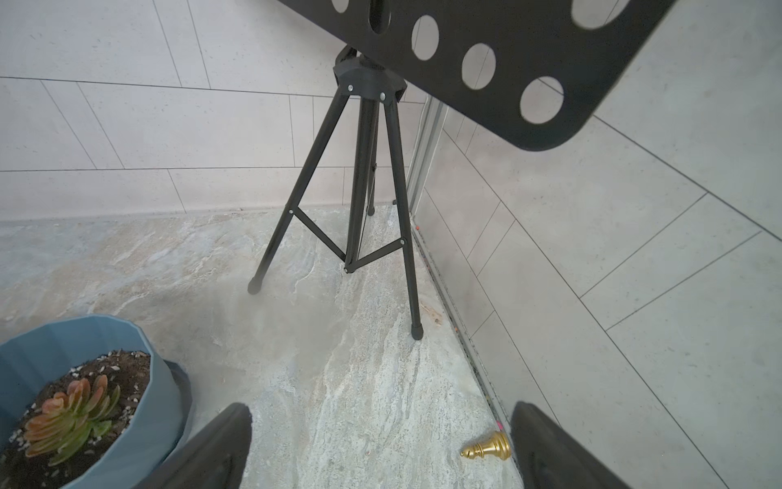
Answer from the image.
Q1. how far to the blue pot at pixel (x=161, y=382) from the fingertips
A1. 257 mm

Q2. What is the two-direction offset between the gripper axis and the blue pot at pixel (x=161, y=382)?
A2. left: 200 mm, down: 116 mm

